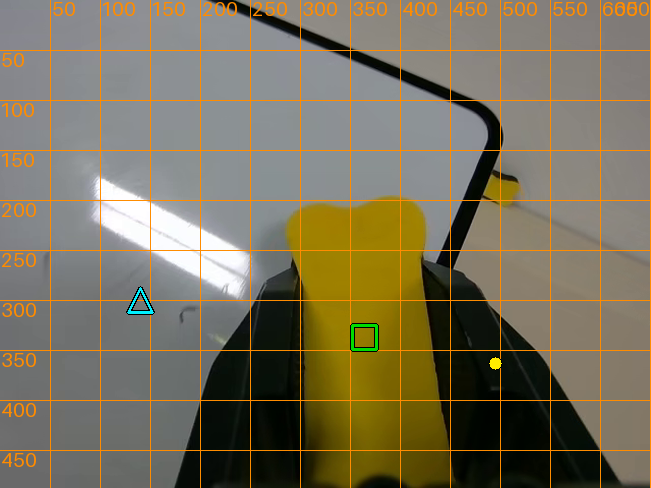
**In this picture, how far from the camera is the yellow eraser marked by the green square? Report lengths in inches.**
3.4 in

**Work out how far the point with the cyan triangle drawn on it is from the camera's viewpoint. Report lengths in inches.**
4.1 in

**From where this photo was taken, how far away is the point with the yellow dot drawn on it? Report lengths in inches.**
2.5 in

